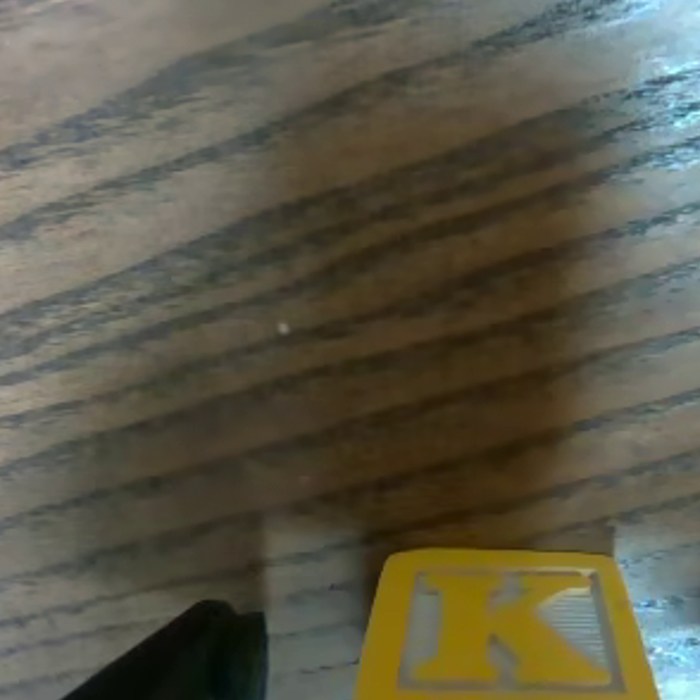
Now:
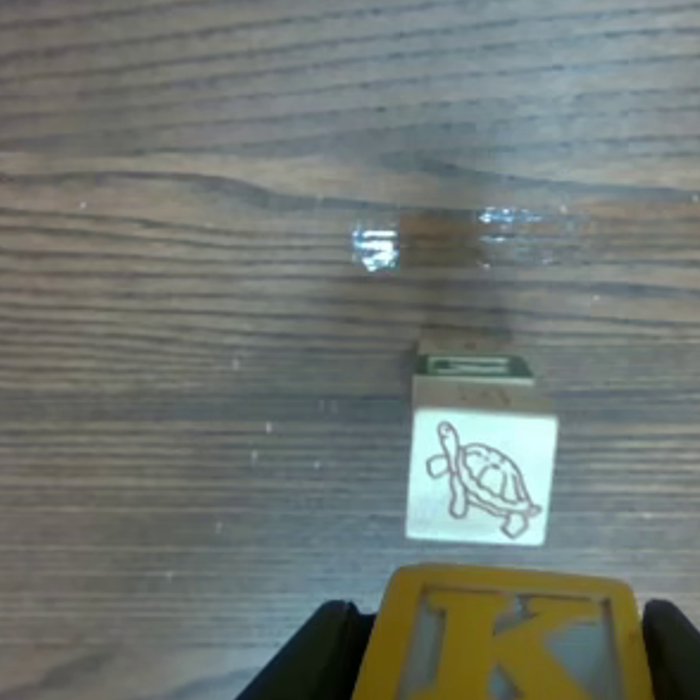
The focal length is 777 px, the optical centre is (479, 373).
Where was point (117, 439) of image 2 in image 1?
out of view
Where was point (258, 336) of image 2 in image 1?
out of view
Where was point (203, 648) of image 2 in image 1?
out of view
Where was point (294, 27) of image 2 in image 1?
out of view
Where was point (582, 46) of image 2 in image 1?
out of view
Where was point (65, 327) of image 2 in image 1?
out of view
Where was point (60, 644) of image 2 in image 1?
out of view
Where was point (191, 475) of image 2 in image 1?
out of view
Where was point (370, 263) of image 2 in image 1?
out of view
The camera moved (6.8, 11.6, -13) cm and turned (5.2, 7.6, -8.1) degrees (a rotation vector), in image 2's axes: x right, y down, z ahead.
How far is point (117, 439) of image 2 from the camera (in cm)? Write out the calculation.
Same point in image 1: out of view, so can't triangulate
Depth ≈ 24.7 cm
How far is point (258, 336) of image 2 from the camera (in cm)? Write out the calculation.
Same point in image 1: out of view, so can't triangulate
Depth ≈ 24.3 cm
